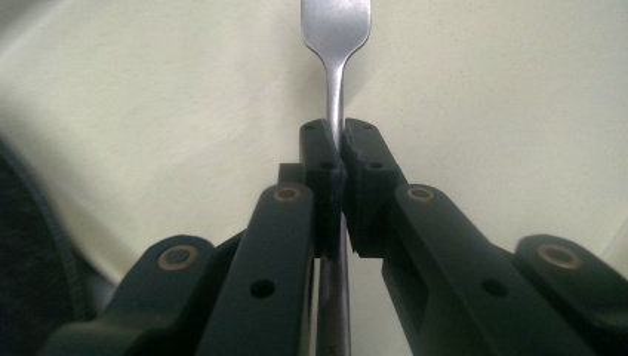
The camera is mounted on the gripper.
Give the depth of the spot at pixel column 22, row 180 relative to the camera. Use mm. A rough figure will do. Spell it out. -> One hundred one millimetres.
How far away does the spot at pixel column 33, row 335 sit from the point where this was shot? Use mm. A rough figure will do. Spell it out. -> One hundred four millimetres.
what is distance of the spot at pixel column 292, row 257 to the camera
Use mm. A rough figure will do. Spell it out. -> Sixty millimetres.
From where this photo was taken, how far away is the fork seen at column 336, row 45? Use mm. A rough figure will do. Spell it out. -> One hundred eight millimetres.
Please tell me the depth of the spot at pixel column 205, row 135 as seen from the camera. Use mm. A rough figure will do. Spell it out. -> One hundred thirty millimetres.
